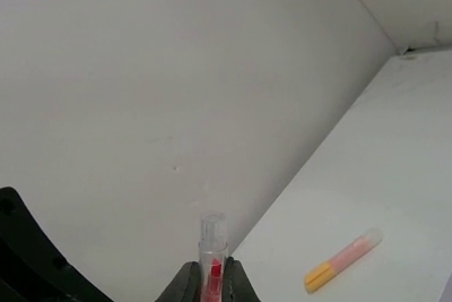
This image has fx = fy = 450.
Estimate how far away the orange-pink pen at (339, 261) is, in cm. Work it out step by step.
Real span ≈ 11.9 cm
Endpoints: (305, 286), (380, 231)
Span in the image = √((380 − 305)² + (286 − 231)²) = 93 px
Distance = focal length × real span ÷ span in the image = 450 × 11.9 ÷ 93 = 57.6 cm
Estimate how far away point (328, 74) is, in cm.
82.3
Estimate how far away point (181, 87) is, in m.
0.73
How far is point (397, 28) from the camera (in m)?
0.81
